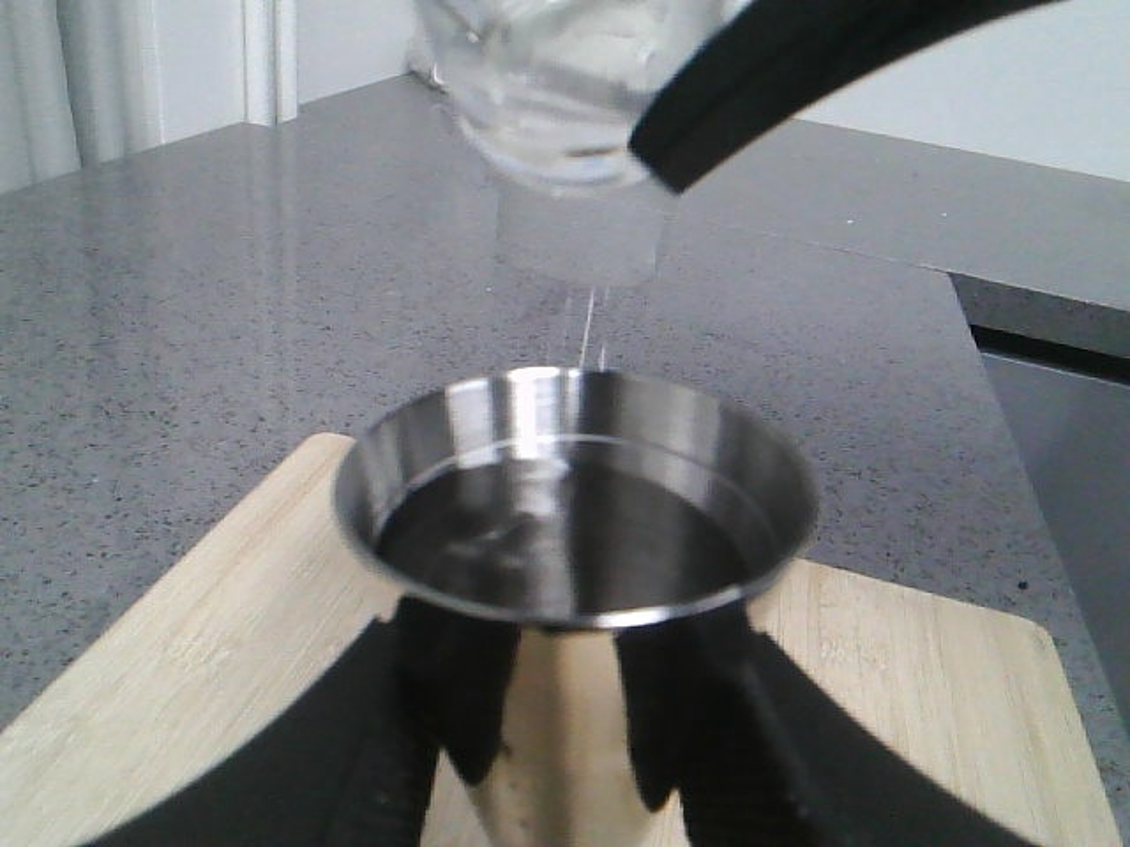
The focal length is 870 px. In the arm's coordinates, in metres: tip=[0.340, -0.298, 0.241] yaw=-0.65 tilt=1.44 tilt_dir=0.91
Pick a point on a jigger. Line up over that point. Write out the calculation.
Jigger: pixel (574, 532)
Spot straight below the gripper: (563, 635)
Error right in the picture: about 0.000 m
Error up in the picture: about -0.001 m
Picture right, in the arm's axes = (cos(yaw), sin(yaw)) = (cos(-0.65), sin(-0.65)) = (0.796, -0.605)
Picture up, in the arm's axes = (-sin(yaw), cos(yaw)) = (0.605, 0.796)
Move = error right * picture right + error up * picture up = 0.000 * (0.796, -0.605) + (-0.001) * (0.605, 0.796) = (-0.001, -0.001) m
Goal = tip + move = (0.340, -0.298) + (-0.001, -0.001) = (0.339, -0.299) m
Length of the move = sqrt((-0.001)^2 + (-0.001)^2) = 0.001 m
Lined up already (within 0.02 m)? 0.001 < 0.02, so yes
